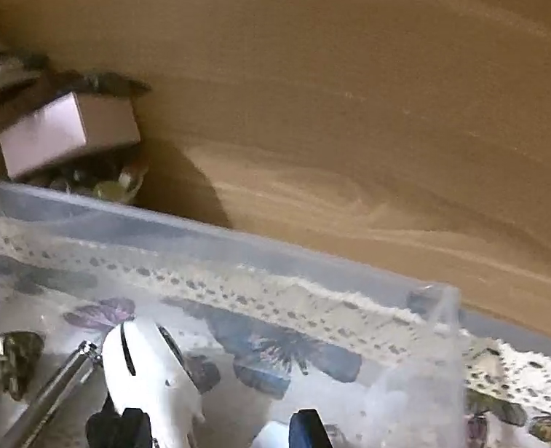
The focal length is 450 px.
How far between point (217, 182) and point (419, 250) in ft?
0.509

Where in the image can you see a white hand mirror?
(157, 385)

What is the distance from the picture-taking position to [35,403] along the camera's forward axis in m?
0.179

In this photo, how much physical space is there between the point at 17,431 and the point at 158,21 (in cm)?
26.3

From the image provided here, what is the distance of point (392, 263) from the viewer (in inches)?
12.78

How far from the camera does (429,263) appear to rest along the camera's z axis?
316mm

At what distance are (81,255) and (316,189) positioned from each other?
0.537ft

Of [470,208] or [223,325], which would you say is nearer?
[223,325]

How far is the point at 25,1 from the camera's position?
284 mm

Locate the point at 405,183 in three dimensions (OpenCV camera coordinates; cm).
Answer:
(8.7, -2.9, 29.3)

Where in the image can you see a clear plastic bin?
(215, 247)

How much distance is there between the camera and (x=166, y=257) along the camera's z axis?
0.855 ft

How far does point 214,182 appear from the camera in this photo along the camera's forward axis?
0.333 meters

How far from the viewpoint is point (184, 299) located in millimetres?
267

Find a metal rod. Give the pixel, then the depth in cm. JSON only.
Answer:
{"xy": [36, 424], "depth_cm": 17.4}

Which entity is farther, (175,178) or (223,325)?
(175,178)

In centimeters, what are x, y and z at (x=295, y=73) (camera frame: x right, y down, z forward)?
(1.5, -9.7, 27.7)

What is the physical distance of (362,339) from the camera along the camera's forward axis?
25.7 cm

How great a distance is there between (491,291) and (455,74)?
6.31 inches

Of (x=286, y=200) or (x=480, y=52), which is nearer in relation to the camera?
(x=480, y=52)
